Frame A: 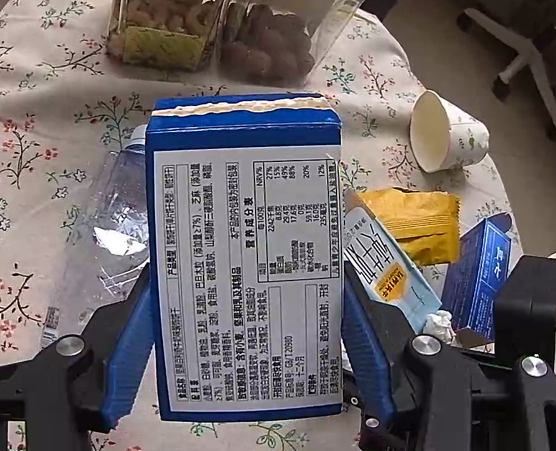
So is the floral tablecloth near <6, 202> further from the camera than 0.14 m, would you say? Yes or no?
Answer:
yes
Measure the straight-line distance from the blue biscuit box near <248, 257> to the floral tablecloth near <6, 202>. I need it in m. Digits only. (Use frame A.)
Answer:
0.208
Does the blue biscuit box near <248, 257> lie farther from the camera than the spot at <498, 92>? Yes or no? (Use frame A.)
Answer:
no
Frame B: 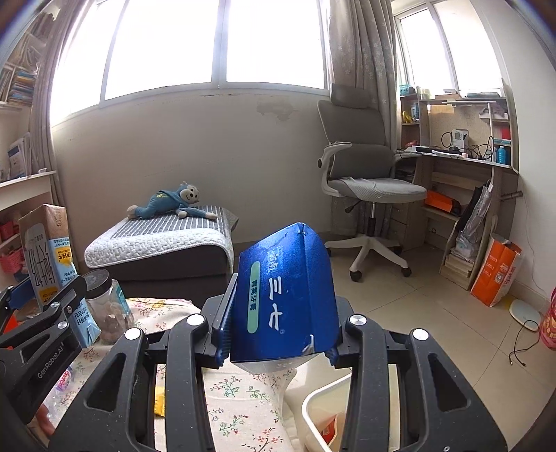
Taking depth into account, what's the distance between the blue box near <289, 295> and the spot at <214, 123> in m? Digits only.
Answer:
1.251
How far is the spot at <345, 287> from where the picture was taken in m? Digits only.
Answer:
1.013
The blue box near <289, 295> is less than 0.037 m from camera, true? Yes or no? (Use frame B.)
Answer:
no
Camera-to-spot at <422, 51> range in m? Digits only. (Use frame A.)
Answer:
0.965
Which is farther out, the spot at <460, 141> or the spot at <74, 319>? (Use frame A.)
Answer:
spot at <460, 141>
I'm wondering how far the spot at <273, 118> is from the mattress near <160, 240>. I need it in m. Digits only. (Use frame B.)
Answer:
0.971
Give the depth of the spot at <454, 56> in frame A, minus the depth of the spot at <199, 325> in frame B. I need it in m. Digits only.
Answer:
0.961
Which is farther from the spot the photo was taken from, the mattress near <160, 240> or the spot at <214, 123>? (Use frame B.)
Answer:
spot at <214, 123>
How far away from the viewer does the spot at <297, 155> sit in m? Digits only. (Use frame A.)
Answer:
0.105
